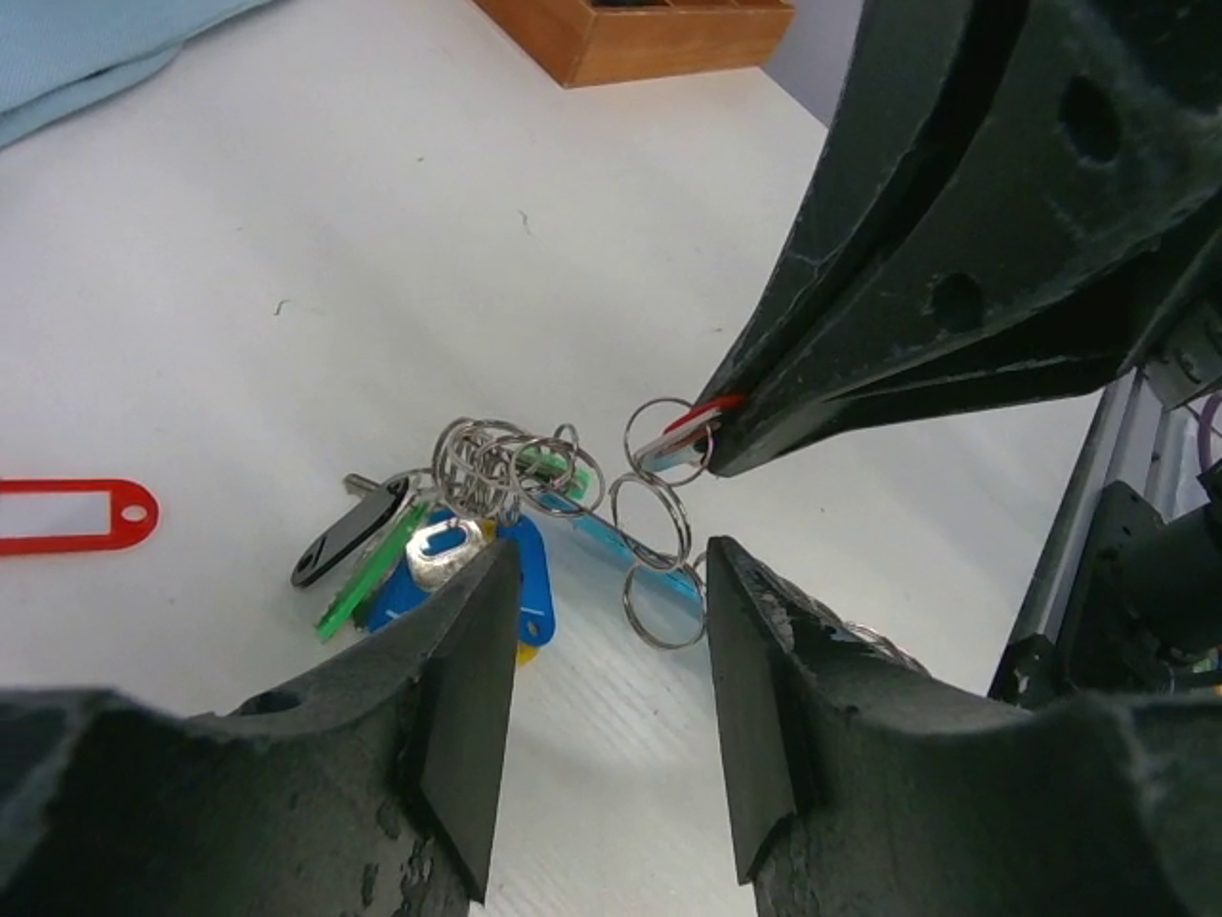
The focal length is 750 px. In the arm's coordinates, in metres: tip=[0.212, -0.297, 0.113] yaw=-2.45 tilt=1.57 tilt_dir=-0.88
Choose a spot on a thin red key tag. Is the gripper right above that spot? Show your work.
Thin red key tag: pixel (86, 514)
Where the gripper would land: (610, 553)
Error right in the image ≈ -0.117 m
Error up in the image ≈ 0.039 m
Image right, in the arm's axes = (cos(yaw), sin(yaw)) = (cos(-2.45), sin(-2.45)) = (-0.770, -0.638)
Image up, in the arm's axes = (-sin(yaw), cos(yaw)) = (0.638, -0.770)
Move = error right · image right + error up · image up = -0.117 · (-0.770, -0.638) + 0.039 · (0.638, -0.770) = (0.115, 0.045) m
Goal = tip + move = (0.212, -0.297) + (0.115, 0.045) = (0.327, -0.252) m
Distance to move = √(0.115² + 0.045²) = 0.123 m
Lined up (within 0.02 m)? 0.123 ≥ 0.02, so no
